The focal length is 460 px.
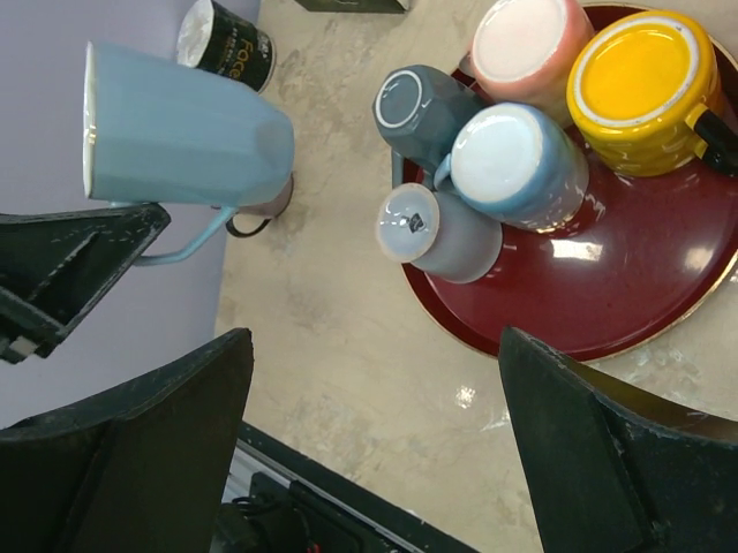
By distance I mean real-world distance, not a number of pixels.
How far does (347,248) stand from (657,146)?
1.117ft

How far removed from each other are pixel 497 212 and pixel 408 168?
15.8cm

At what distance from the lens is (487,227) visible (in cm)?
40.0

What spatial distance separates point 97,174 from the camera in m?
0.224

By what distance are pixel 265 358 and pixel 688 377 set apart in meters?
0.494

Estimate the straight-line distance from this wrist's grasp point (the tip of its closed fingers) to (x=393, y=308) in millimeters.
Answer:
350

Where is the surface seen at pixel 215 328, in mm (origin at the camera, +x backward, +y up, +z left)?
(-724, -73, 261)

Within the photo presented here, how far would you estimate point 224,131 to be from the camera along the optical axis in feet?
0.817

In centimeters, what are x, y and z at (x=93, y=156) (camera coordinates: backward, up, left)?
(-21.7, 6.2, 13.7)

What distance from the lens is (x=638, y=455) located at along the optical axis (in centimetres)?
6.9

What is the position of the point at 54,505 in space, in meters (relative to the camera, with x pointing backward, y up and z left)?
(-0.061, -0.030, 0.044)

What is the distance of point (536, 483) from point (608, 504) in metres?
0.038

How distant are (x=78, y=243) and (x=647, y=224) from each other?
0.382 metres

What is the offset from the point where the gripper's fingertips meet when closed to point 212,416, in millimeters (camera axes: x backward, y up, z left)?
(35, -16, 41)

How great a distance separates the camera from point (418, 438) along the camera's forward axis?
0.468 metres

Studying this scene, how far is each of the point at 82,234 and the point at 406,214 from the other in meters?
0.233

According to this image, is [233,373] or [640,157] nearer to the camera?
[233,373]

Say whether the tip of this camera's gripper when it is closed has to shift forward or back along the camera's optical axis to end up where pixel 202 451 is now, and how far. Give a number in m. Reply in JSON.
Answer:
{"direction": "back", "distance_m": 0.042}

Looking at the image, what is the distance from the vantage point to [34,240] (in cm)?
22.5

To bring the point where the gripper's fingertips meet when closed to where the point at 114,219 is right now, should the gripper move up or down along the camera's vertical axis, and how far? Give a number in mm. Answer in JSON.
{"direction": "up", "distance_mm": 53}

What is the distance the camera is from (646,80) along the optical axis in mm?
276

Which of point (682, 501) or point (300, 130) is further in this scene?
point (300, 130)

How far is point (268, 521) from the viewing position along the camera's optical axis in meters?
0.515

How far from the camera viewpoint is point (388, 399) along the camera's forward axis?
0.495m

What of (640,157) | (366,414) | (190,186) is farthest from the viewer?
(366,414)

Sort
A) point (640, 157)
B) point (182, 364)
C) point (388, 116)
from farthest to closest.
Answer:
point (388, 116)
point (640, 157)
point (182, 364)

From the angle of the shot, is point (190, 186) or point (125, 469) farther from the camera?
point (190, 186)
